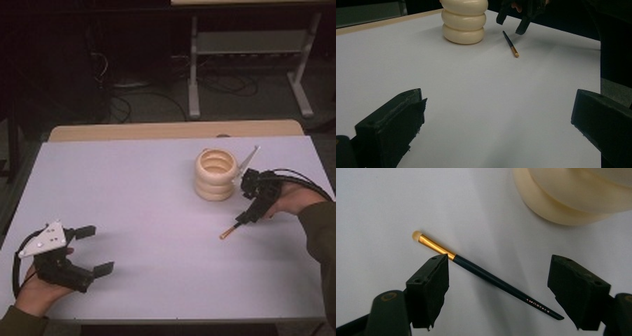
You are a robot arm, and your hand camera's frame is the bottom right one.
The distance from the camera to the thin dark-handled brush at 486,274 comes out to 13.5 centimeters.
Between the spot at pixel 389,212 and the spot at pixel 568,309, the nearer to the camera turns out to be the spot at pixel 568,309.
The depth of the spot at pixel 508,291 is 13.5 centimeters.
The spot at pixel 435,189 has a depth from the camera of 14.2 centimeters.
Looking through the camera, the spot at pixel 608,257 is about 13.9 centimeters away.
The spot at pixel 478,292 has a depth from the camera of 13.7 centimeters.
